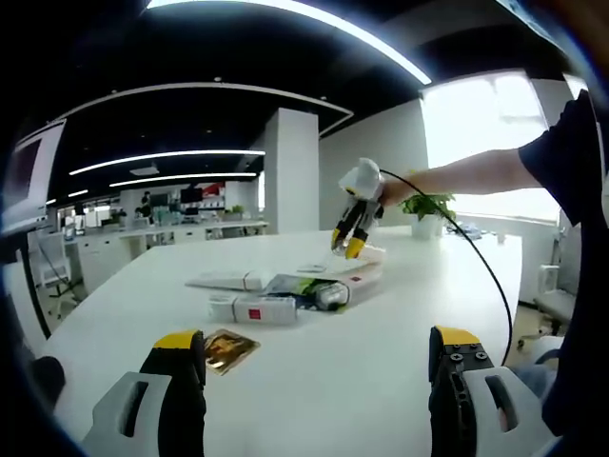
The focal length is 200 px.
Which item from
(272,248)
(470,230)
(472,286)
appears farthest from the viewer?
(470,230)

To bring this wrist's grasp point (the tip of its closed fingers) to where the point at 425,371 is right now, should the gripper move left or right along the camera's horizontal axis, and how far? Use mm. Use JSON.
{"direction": "right", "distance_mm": 109}

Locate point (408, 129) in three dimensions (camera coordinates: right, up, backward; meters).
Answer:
(1.305, 1.499, -2.224)

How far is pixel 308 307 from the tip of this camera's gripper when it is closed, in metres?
0.173

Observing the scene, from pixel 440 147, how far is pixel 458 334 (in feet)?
8.531

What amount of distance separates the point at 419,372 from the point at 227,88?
3161mm

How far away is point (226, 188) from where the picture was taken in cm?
500.9

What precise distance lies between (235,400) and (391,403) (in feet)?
0.410

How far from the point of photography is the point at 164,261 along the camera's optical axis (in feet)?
1.759

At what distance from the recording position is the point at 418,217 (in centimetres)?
89.2

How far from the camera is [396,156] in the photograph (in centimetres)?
249.7

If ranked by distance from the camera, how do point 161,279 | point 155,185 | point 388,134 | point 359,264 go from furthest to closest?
1. point 155,185
2. point 388,134
3. point 359,264
4. point 161,279

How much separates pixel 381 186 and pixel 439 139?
2.327 meters

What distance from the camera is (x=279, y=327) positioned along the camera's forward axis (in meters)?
0.237

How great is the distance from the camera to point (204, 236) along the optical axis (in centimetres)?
214.3

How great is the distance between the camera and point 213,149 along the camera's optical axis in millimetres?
4148

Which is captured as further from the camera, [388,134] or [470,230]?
[388,134]

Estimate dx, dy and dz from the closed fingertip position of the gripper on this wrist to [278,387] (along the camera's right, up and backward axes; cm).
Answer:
(-2.7, -7.6, -1.3)

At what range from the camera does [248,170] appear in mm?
5138

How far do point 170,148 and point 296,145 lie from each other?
323.8cm

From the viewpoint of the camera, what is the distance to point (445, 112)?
66.26 inches

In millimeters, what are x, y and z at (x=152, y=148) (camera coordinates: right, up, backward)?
(-3691, 2113, -3157)

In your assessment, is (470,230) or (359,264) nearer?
(359,264)

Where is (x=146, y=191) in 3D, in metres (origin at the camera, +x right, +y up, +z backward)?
(-5.037, 1.448, -4.381)

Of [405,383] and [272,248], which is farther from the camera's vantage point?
[272,248]

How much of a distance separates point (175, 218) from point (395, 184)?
18.786 feet

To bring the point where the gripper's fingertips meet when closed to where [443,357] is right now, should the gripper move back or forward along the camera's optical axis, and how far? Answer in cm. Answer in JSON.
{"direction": "back", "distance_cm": 5.9}
